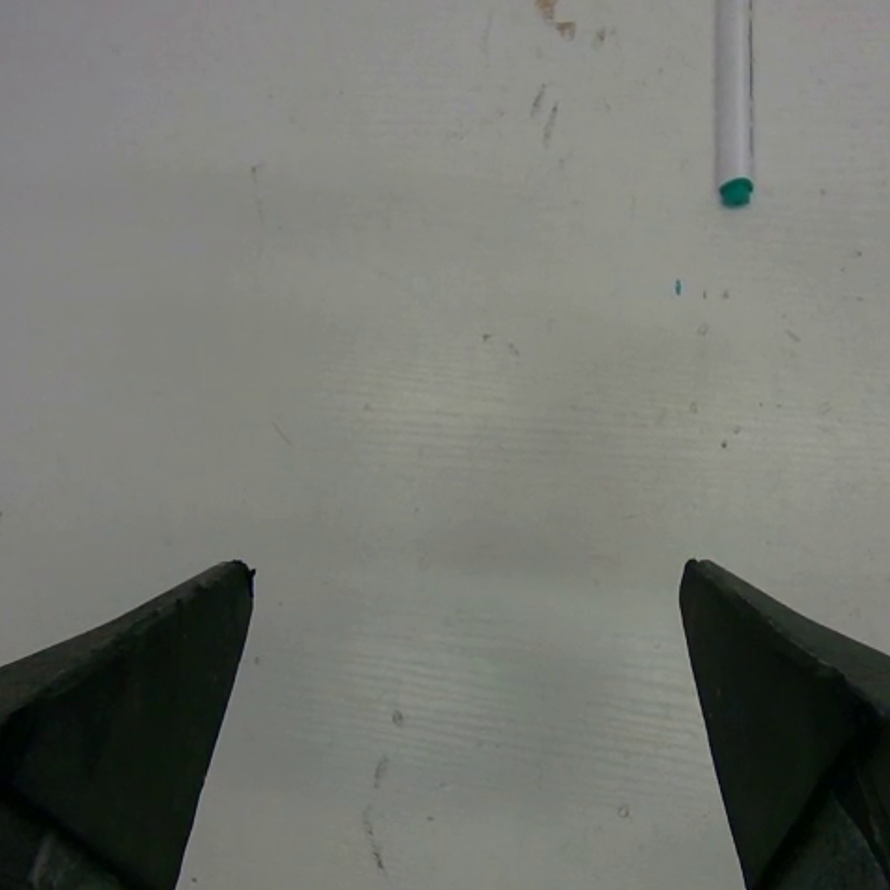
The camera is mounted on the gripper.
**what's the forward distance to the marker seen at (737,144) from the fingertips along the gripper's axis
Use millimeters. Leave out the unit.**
195

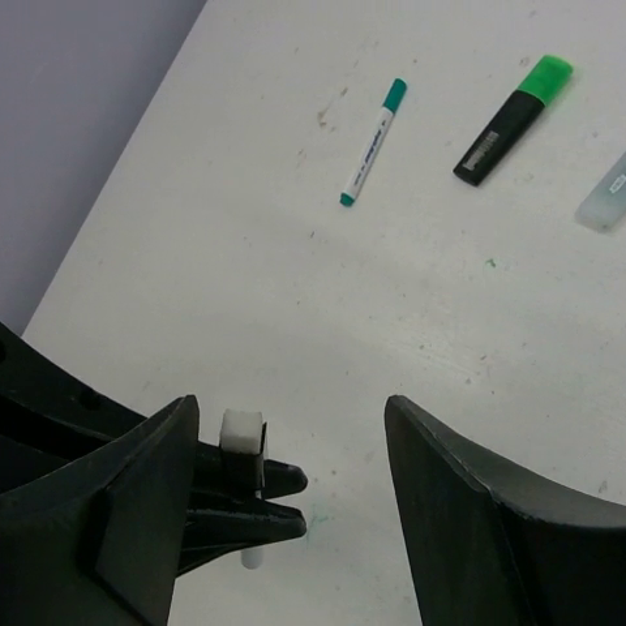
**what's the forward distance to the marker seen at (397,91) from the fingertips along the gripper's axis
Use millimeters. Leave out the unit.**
359

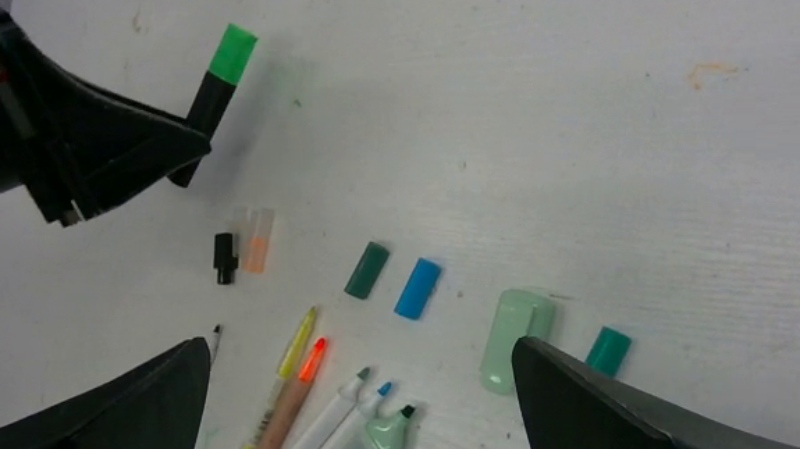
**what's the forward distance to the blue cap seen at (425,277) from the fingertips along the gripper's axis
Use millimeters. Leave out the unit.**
85

